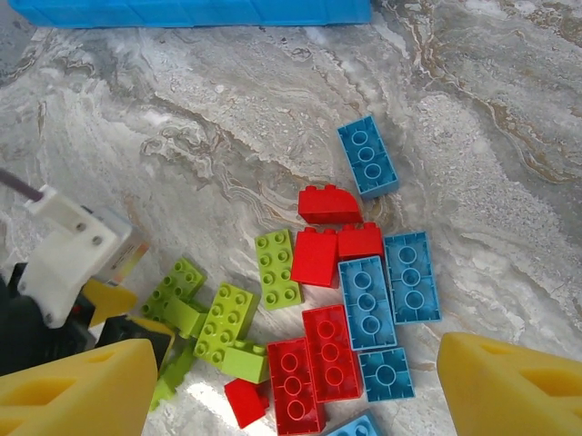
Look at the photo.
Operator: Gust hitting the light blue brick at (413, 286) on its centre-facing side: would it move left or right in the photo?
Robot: Right
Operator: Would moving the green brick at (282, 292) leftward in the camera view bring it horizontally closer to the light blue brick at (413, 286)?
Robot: No
